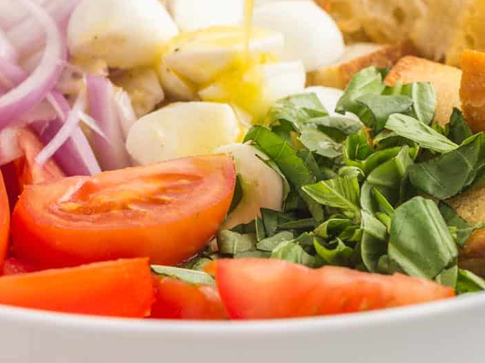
viewer distance to the spot at column 144, row 238 ... 0.562 meters.
viewer distance to the red tomato at column 313, row 288 ... 0.519 meters.
viewer distance to the spot at column 202, row 349 ... 0.489 meters.
viewer distance to the mozzarella ball at column 182, row 132 ... 0.620 meters.
viewer distance to the spot at column 254, row 69 ... 0.644 meters.
viewer distance to the spot at column 405, row 135 ... 0.594 meters.
Distance (the red tomato at column 313, row 288, the mozzarella ball at column 182, row 132) ... 0.109 meters.
the spot at column 405, row 135 to the spot at column 202, row 349 dist ... 0.123 meters.
